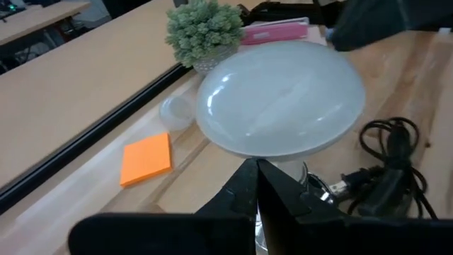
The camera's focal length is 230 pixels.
[INFO] line length the pink case near (263, 34) to the orange note near (146, 159): 36cm
[INFO] required jaw opening for the orange note: 7cm
[INFO] depth reading for the pink case: 50cm
[INFO] camera range to the orange note: 34cm
